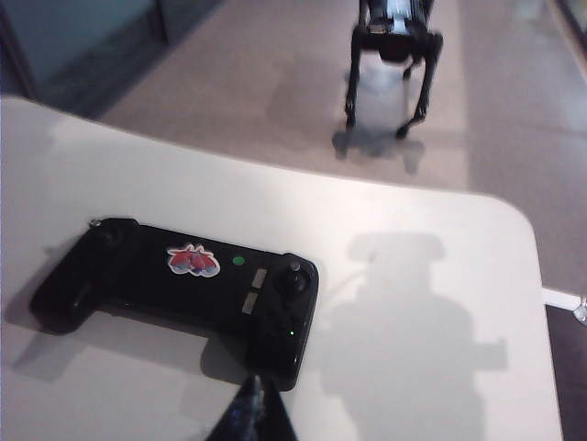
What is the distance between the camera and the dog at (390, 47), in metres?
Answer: 1.462 m.
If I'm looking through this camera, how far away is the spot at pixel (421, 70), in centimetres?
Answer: 221.0 cm.
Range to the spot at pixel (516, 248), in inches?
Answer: 16.7 in.
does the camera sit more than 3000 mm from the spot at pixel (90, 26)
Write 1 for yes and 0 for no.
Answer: 0
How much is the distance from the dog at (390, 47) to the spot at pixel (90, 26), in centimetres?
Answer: 117.2 cm.
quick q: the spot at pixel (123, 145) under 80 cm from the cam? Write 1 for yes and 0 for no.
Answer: 1
